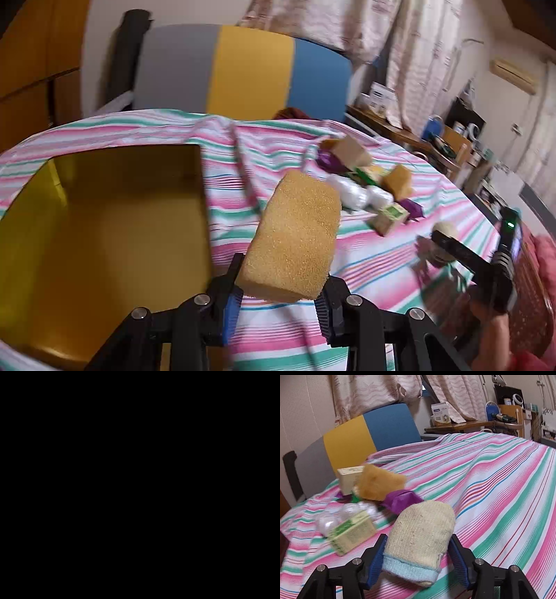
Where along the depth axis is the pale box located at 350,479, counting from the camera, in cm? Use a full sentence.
The estimated depth of the pale box located at 350,479 from the camera is 25.5cm.
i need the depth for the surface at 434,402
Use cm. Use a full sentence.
Relative to the camera, the surface at 434,402 sits at a depth of 122.8cm.
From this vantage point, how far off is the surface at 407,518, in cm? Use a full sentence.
The photo places the surface at 407,518 at a depth of 10.2cm.
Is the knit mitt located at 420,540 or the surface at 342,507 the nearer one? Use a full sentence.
In the comparison between the knit mitt located at 420,540 and the surface at 342,507, the closer to the camera is the knit mitt located at 420,540.
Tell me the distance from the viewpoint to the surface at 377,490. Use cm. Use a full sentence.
In this image, the depth of the surface at 377,490 is roughly 20.1cm.
